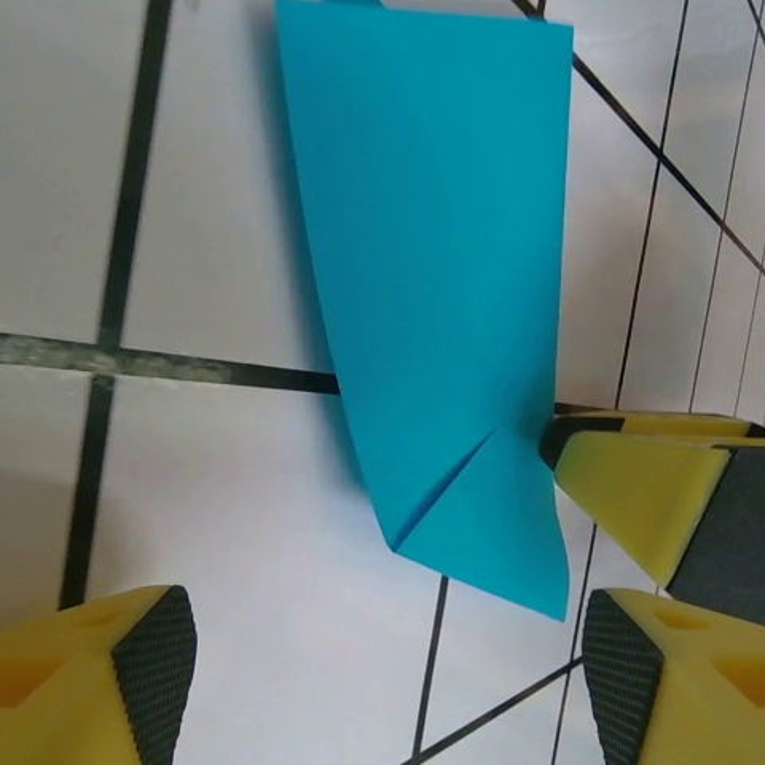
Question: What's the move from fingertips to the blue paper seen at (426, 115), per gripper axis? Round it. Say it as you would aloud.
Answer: Right one centimetre, up six centimetres, forward seven centimetres

